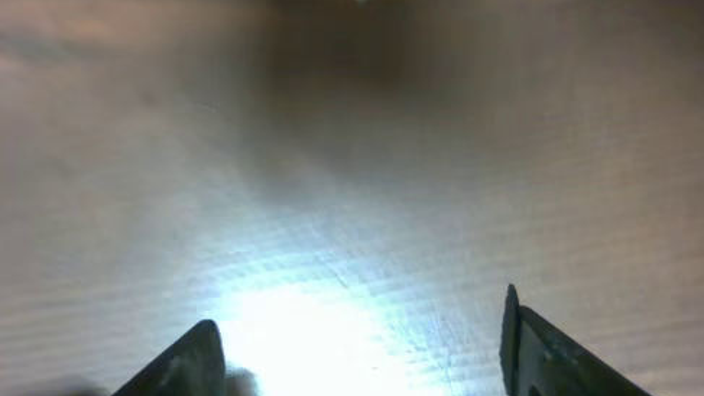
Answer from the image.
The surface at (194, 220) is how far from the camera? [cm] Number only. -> 16.3
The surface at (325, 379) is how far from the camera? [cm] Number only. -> 17.6
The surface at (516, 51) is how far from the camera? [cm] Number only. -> 15.8
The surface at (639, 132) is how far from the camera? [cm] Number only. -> 16.5
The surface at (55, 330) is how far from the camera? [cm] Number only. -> 16.8
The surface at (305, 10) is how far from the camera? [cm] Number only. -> 15.3
